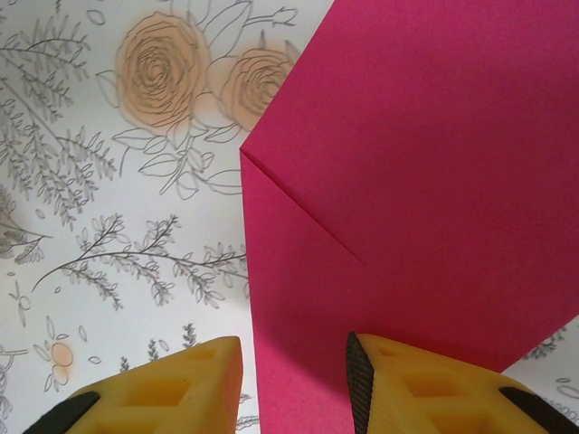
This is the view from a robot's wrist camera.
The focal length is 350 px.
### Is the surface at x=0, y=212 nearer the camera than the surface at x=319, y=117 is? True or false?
false

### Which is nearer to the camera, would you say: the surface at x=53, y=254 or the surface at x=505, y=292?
The surface at x=505, y=292 is nearer the lens.

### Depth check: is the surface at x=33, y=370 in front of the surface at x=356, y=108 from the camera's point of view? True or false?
false

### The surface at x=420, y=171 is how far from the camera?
About 8.4 cm from the camera.

